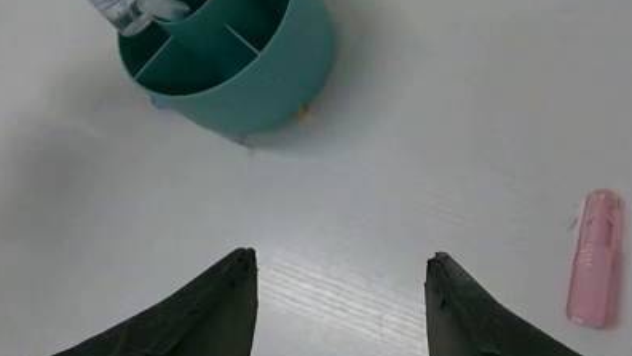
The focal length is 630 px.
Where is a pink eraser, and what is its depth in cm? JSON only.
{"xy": [596, 261], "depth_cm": 38.4}
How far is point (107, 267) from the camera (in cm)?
52.2
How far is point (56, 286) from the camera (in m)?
0.536
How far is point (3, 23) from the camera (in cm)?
67.8
